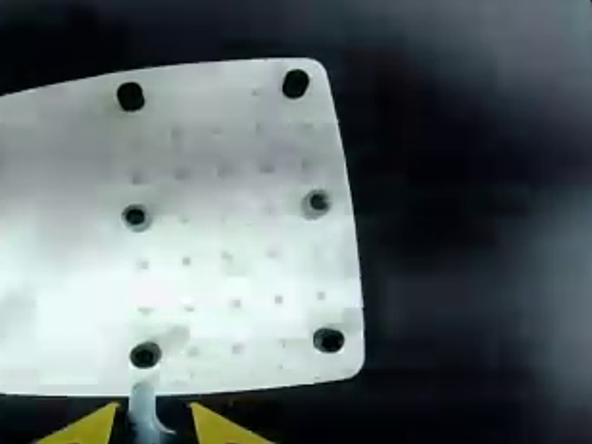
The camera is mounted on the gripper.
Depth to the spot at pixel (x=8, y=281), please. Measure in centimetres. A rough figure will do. about 15 centimetres
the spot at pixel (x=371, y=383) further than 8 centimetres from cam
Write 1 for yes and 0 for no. 1
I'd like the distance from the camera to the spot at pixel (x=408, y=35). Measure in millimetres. about 234 millimetres
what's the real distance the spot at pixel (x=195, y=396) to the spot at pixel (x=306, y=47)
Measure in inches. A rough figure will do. about 8 inches
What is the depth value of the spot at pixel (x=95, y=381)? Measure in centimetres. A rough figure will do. about 16 centimetres
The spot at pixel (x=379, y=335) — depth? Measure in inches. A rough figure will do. about 8 inches
